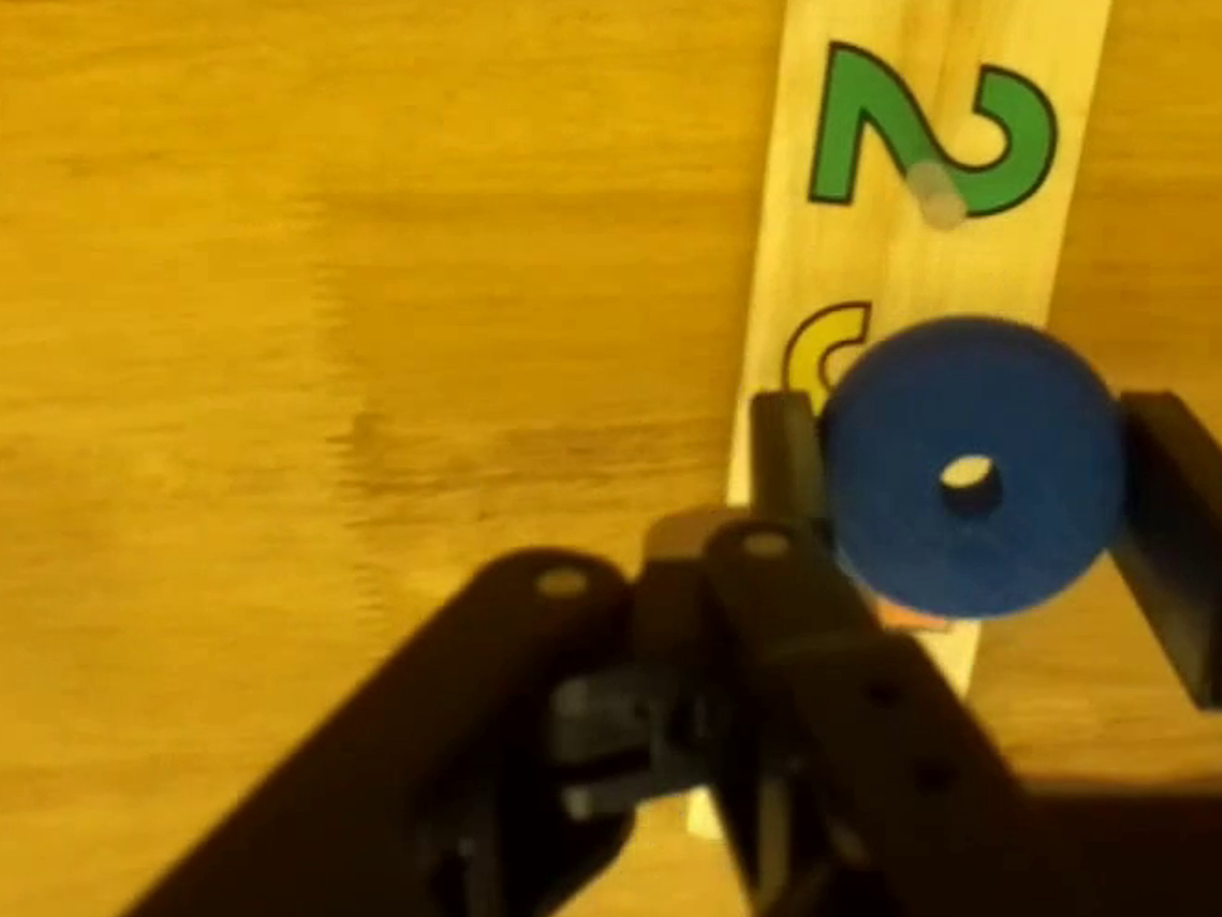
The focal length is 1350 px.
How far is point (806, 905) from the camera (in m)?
0.086
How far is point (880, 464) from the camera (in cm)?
16.1
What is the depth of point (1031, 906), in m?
0.073
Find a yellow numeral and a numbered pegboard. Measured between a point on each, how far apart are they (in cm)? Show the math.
Yellow numeral: at (805, 358), depth ≈ 25.7 cm
Numbered pegboard: at (946, 23), depth ≈ 23.5 cm
Gap in the image plane ≈ 6.3 cm
Depth gap = 25.7 − 23.5 = 2.2 cm
Distance = √(gap in the image plane² + depth gap²) = √(6.3² + 2.2²) = 6.7 cm
